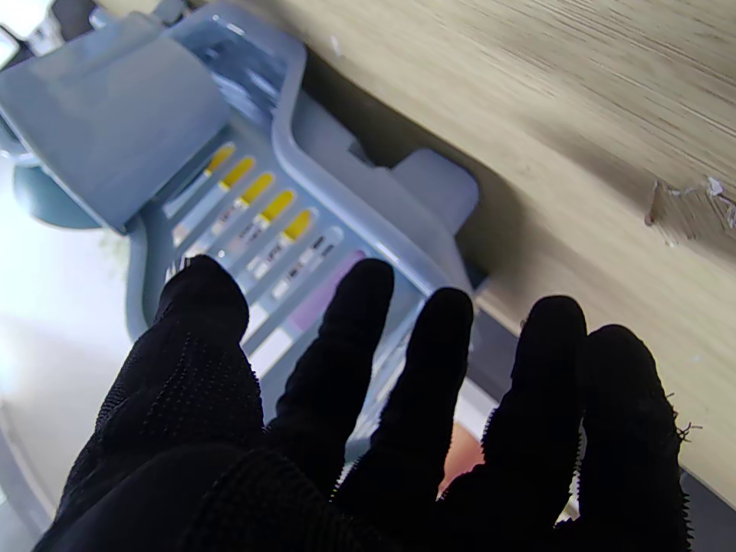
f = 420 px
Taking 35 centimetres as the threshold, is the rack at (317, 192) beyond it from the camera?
no

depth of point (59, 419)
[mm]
~753 millimetres

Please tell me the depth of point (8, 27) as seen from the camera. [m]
~1.059 metres

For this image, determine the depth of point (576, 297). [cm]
~27.9 centimetres

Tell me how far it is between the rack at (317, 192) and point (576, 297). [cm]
~18.4 centimetres

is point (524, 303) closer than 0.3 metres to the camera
no

